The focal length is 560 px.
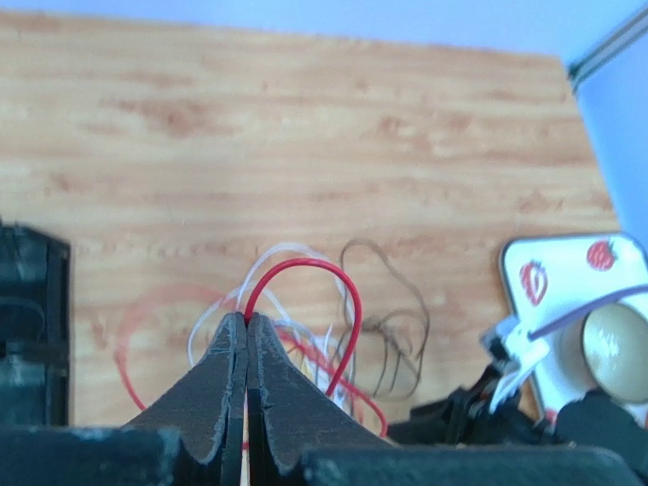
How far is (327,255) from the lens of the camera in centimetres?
69.9

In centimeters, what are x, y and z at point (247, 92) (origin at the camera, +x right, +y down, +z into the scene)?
(-10.4, -20.2, 74.0)

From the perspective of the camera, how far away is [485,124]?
0.885 meters

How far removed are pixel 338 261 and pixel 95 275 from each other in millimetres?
294

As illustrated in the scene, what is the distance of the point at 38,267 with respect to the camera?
1.822 ft

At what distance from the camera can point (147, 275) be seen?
60.2 centimetres

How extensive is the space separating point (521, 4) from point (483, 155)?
0.746ft

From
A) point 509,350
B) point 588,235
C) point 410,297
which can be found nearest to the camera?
point 509,350

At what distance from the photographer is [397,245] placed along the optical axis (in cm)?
74.5

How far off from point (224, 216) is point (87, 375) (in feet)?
0.792

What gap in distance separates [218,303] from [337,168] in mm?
252

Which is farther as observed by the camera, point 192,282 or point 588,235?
point 588,235

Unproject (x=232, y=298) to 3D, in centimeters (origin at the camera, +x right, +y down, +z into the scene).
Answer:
(-10.7, 6.4, 63.1)

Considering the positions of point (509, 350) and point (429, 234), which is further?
point (429, 234)

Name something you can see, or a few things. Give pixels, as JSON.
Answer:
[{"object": "red cable", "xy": [309, 263]}]

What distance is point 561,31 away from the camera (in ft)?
3.089

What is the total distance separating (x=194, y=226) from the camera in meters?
0.645

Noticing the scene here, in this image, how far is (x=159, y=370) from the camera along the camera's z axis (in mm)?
571
